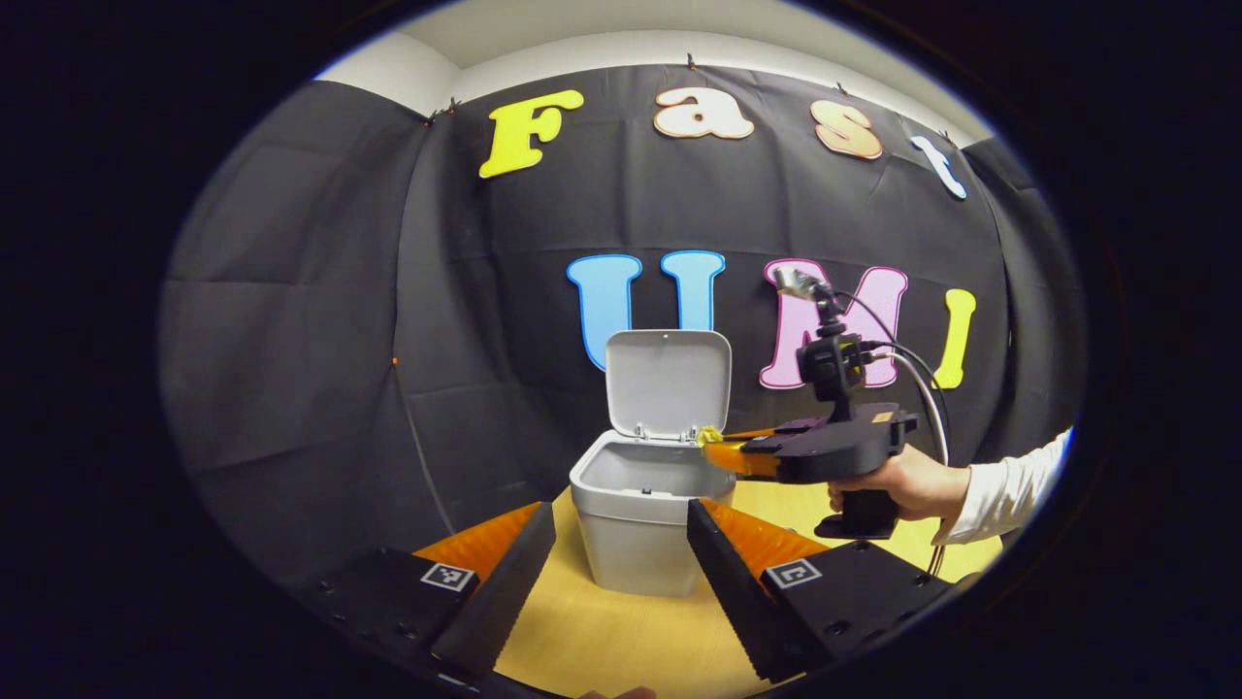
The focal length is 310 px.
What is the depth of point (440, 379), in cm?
67.7
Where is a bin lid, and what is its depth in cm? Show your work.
Pixel: (670, 365)
Edges: (606, 384), (730, 384)
Apparent span = 730 - 606 = 124 px
Physical span ≈ 19.5 cm
Depth = focal length * physical span / apparent span = 310 * 19.5 / 124 = 48.8 cm
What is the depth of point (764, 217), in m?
0.553
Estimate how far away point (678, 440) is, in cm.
50.2
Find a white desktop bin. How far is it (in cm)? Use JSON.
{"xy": [640, 472], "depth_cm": 53.1}
